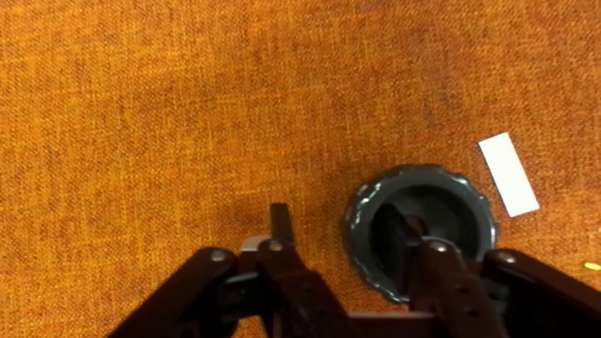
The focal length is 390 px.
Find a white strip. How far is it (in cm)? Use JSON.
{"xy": [509, 175], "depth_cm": 17.2}
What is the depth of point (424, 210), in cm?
16.5
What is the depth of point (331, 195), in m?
0.177
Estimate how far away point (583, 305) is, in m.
0.098
